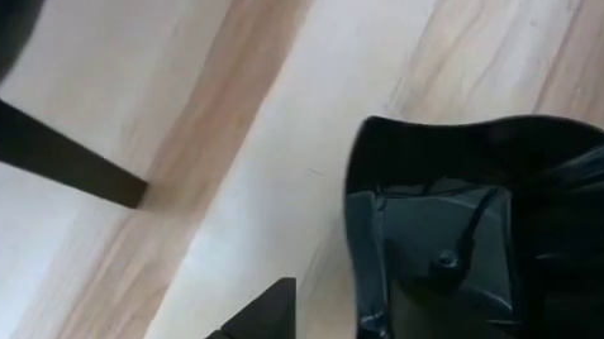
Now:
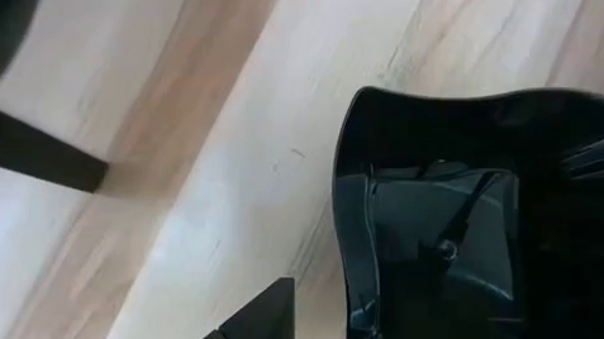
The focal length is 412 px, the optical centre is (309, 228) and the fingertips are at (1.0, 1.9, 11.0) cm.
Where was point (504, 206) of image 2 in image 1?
[502, 219]
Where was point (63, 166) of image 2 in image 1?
[108, 183]
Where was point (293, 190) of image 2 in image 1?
[310, 205]
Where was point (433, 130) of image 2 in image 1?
[430, 153]
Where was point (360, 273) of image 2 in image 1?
[368, 282]
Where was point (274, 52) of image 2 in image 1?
[292, 86]
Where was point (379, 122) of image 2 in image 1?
[383, 147]
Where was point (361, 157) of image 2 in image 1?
[369, 177]
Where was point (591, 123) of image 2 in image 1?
[569, 144]
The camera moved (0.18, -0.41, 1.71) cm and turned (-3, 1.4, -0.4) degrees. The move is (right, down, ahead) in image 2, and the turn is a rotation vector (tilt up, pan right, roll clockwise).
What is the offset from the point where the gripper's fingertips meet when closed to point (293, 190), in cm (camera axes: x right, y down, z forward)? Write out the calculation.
In image 1: (310, 205)
Lens distortion: small
Corrected for the turn = (310, 205) rotated by (3, -1.4, 0.4) degrees = (300, 183)
Parallax in x = 300 - 293 = 7 px, too small to triangulate
Depth ~ 13.9 cm
Right of the camera = (x - centre x) * depth / focal length = (293 - 309) * 13.9 / 412 = -0.5 cm
Down from the camera = (y - centre y) * depth / focal length = (190 - 228) * 13.9 / 412 = -1.3 cm
From the fingertips = (right, down, depth) - fingertips = (-0.5, -1.3, 13.9) - (1.0, 1.9, 11.0) = (-1.5, -3.2, 2.9) cm
Between the fingers? no
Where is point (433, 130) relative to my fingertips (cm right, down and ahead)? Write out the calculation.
In image 1: (430, 153)
Lens distortion: small
Corrected for the turn = (430, 153) rotated by (3, -1.4, 0.4) degrees = (421, 132)
Parallax in x = 421 - 433 = -12 px
Pixels from centre = 421 - 309 = 112 px
Depth = (focal length * move right - pixels from centre * move ahead) / parallax = (412 * 0.18 - 112 * 1.71) / (-12) = (74.16 - 191.52) / (-12) = -117.36 / (-12) = 9.8 cm
Right of the camera = (x - centre x) * depth / focal length = (433 - 309) * 9.8 / 412 = 2.9 cm
Down from the camera = (y - centre y) * depth / focal length = (130 - 228) * 9.8 / 412 = -2.3 cm
From the fingertips = (right, down, depth) - fingertips = (2.9, -2.3, 9.8) - (1.0, 1.9, 11.0) = (1.9, -4.2, -1.2) cm
Between the fingers? no
